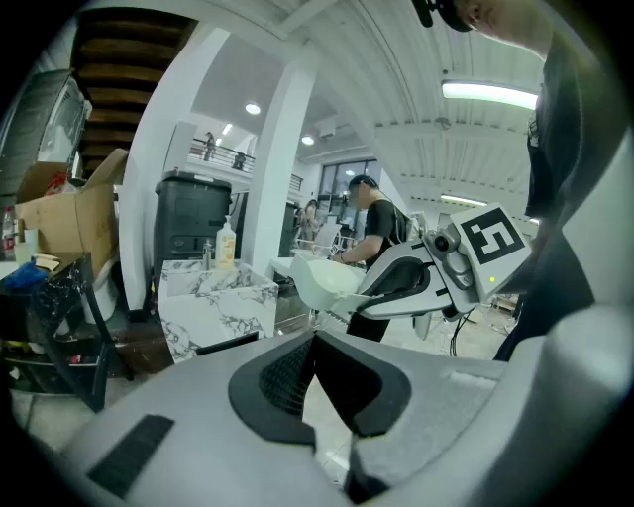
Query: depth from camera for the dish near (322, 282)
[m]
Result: 0.148
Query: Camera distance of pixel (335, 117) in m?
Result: 3.790
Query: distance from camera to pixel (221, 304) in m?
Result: 0.464
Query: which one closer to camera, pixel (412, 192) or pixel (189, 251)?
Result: pixel (189, 251)
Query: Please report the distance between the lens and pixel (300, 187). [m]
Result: 6.393
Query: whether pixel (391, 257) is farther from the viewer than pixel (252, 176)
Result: No
